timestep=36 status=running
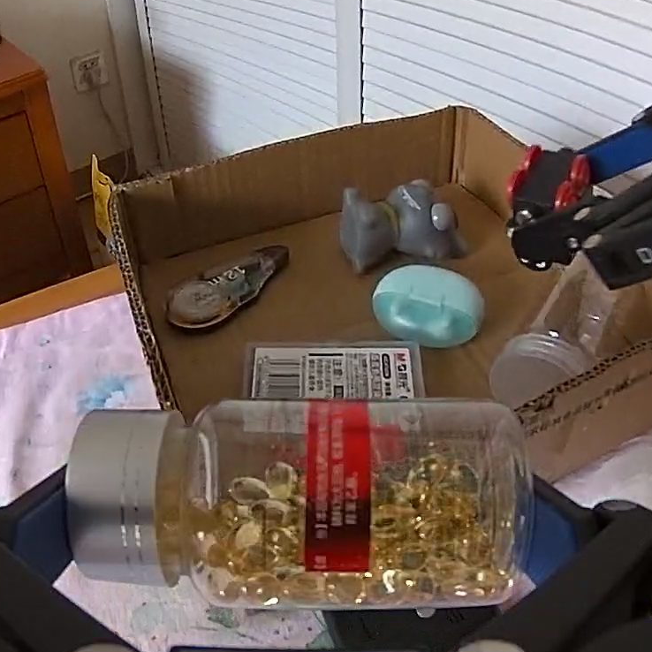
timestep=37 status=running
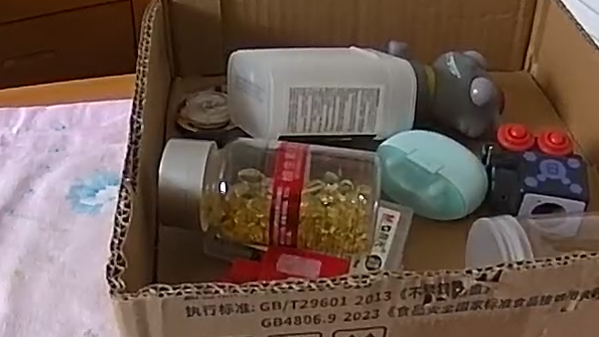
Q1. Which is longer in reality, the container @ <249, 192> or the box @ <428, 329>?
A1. The box

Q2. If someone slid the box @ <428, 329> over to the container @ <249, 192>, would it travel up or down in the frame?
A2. Up

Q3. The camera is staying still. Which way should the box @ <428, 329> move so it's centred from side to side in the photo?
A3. Left

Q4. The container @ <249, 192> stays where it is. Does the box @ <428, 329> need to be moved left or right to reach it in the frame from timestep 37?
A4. Left

